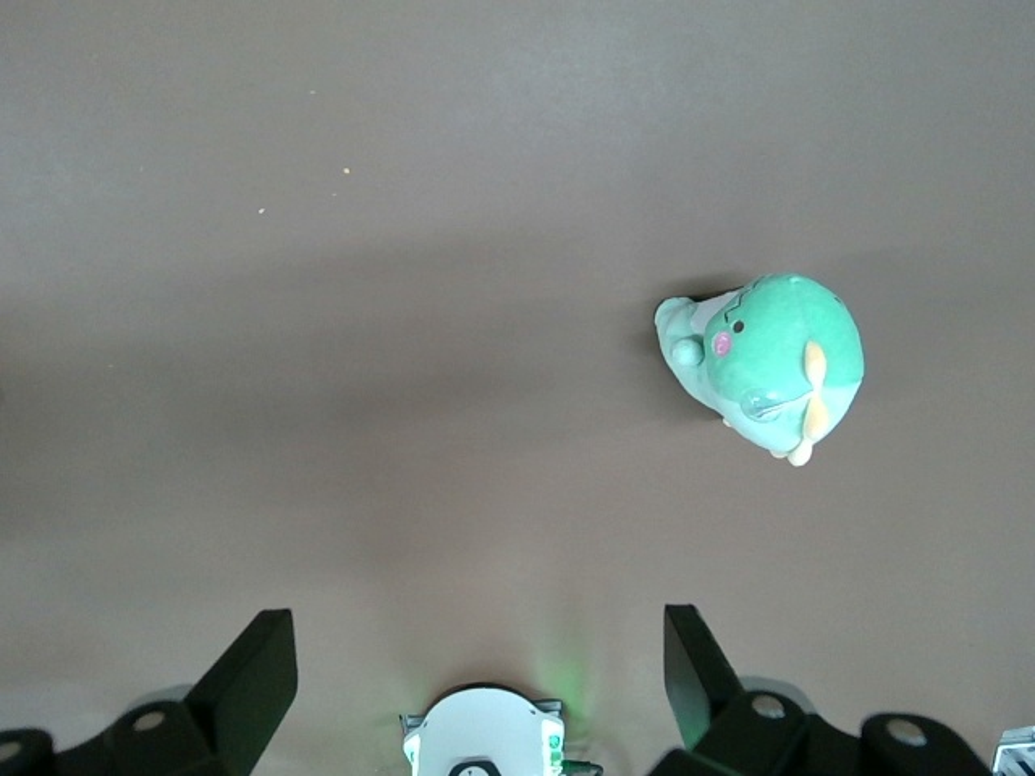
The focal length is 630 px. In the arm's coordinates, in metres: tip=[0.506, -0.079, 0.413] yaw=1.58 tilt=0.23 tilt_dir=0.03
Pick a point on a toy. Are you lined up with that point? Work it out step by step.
Toy: at (767, 351)
Spot straight below the gripper: (501, 299)
Error right in the picture: about 0.174 m
Error up in the picture: about -0.003 m
Picture right, in the arm's axes = (cos(yaw), sin(yaw)) = (cos(1.58), sin(1.58)) = (-0.009, 1.000)
Picture up, in the arm's axes = (-sin(yaw), cos(yaw)) = (-1.000, -0.009)
Move = error right * picture right + error up * picture up = 0.174 * (-0.009, 1.000) + (-0.003) * (-1.000, -0.009) = (0.001, 0.174) m
Goal = tip + move = (0.506, -0.079) + (0.001, 0.174) = (0.507, 0.095) m
Distance to move = sqrt(0.001^2 + 0.174^2) = 0.174 m
Lined up (within 0.02 m)? 0.174 >= 0.02, so no
